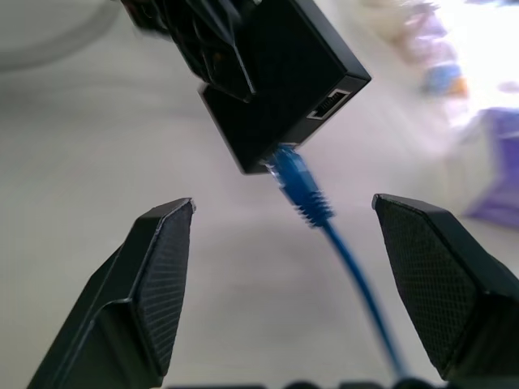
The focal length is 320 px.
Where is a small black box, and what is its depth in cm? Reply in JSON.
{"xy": [303, 69], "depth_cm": 11.8}
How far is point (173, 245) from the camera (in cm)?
8.0
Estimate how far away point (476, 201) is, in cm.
28.4
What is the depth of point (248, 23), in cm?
12.1
